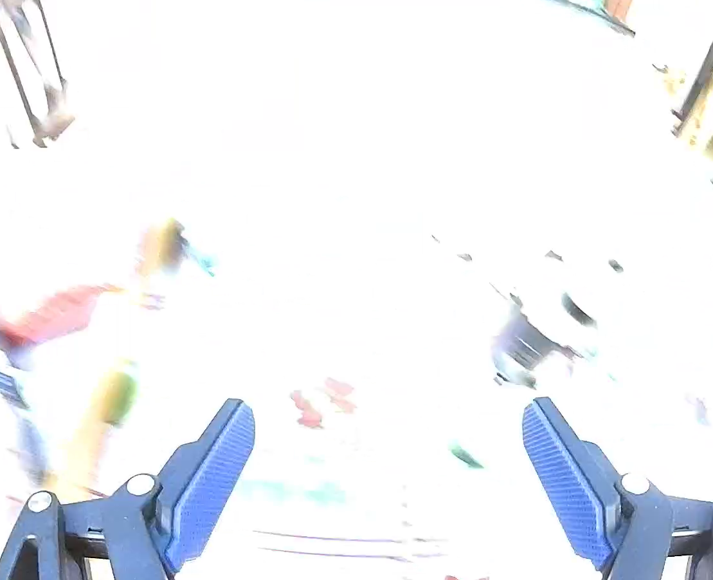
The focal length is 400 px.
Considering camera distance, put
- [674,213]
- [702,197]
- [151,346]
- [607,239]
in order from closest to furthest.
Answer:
[151,346] → [607,239] → [674,213] → [702,197]

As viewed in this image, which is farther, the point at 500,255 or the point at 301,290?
the point at 500,255

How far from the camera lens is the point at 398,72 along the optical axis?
0.495 meters

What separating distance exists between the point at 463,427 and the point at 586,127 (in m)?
0.523

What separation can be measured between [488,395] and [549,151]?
1.124 feet

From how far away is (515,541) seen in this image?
0.175 m

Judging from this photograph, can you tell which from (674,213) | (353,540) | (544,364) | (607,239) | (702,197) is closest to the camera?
(353,540)

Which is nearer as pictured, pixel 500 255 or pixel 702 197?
pixel 500 255

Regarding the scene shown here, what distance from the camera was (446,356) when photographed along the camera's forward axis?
9.68 inches

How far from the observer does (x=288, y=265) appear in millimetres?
266

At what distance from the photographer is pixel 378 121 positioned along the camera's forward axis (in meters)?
0.403

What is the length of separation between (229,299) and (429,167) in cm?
23.0

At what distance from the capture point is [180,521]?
6.2cm

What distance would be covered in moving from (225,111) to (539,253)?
336 millimetres

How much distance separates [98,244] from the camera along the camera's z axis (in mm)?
251

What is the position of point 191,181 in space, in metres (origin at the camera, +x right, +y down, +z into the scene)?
(-0.138, -0.090, 0.302)

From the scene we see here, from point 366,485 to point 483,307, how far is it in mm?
149

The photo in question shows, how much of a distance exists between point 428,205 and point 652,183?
387mm

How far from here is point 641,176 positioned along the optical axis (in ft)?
1.460

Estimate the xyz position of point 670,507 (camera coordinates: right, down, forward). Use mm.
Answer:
(63, 45, 52)

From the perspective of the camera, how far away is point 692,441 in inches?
8.49

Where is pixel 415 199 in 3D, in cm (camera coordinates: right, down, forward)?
(5.0, -7.8, 33.4)

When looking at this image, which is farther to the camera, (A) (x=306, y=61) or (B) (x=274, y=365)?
(A) (x=306, y=61)
